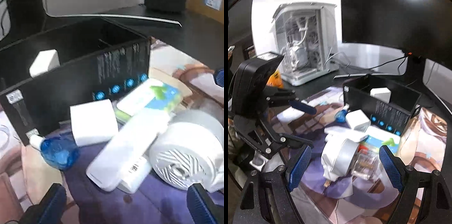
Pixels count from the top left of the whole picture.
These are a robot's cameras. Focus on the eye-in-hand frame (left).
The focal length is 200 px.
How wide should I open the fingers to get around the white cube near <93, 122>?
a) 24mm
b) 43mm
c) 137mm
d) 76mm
b
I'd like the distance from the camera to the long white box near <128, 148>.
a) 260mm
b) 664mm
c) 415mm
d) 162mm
d
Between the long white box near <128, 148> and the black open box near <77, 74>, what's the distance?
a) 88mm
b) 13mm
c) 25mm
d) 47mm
a
